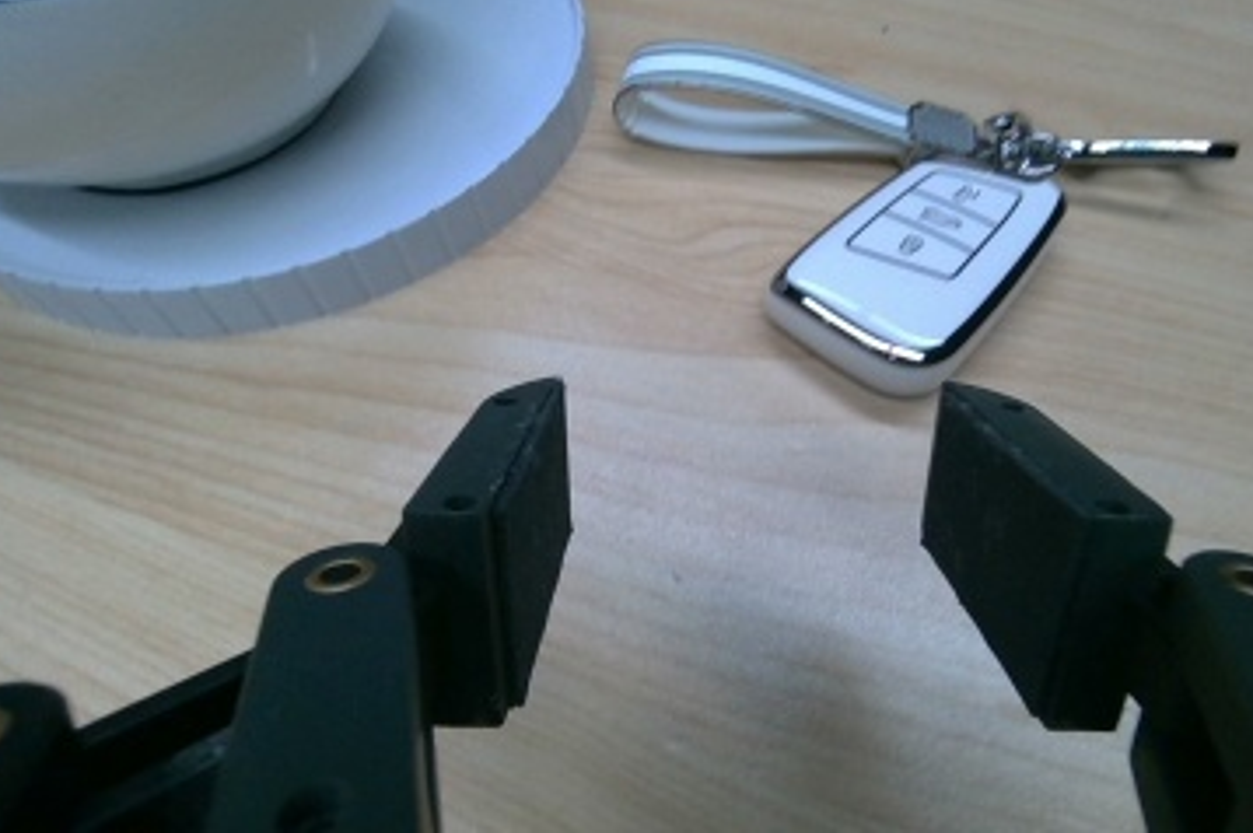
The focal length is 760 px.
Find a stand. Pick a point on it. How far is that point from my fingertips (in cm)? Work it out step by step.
Where the fingertips would meet: at (748, 457), depth ≈ 11.2 cm
Stand: at (383, 166), depth ≈ 17.2 cm
Ahead = object depth - fingertip depth = 17.2 - 11.2 = 6.0 cm
Right of the fingertips ≈ -7.8 cm
Down from the fingertips ≈ -6.3 cm
Total distance = √(ahead² + right² + down²) = √(6.0² + (-7.8)² + (-6.3)²) = 11.7 cm
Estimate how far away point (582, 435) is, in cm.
15.1
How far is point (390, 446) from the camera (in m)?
0.150
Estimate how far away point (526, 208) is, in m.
0.184
